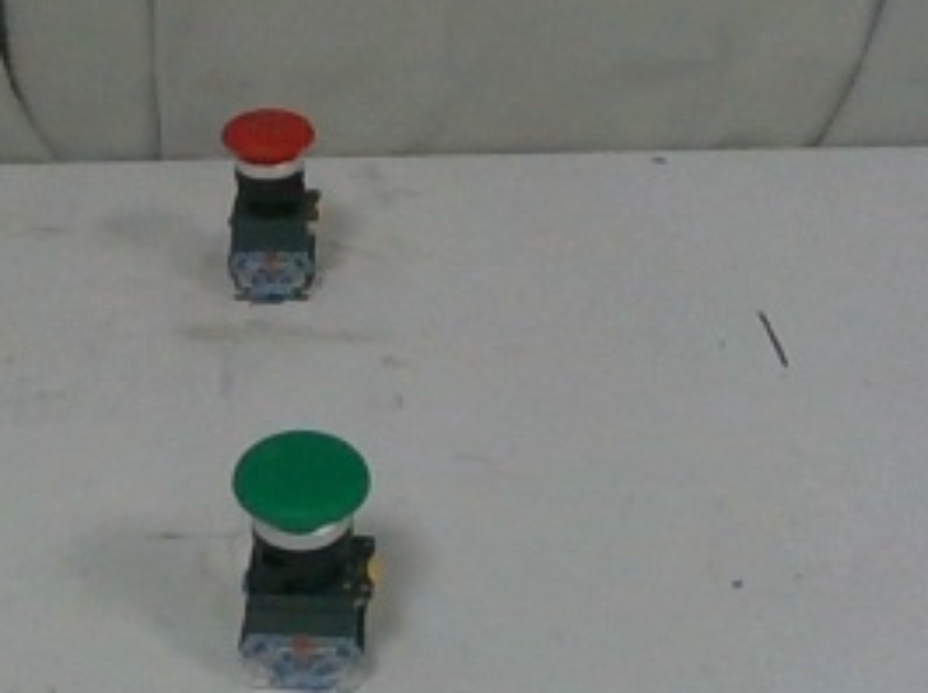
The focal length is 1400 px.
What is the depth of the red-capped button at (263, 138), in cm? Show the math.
Real span ≈ 3.7 cm
Endpoints: (222, 138), (313, 138)
Apparent span = 313 − 222 = 91 px
Distance from the camera = focal length × real span ÷ apparent span = 1400 × 3.7 ÷ 91 = 56.9 cm
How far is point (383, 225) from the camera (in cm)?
65.1
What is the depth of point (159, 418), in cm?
53.3
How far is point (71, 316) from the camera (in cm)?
59.3
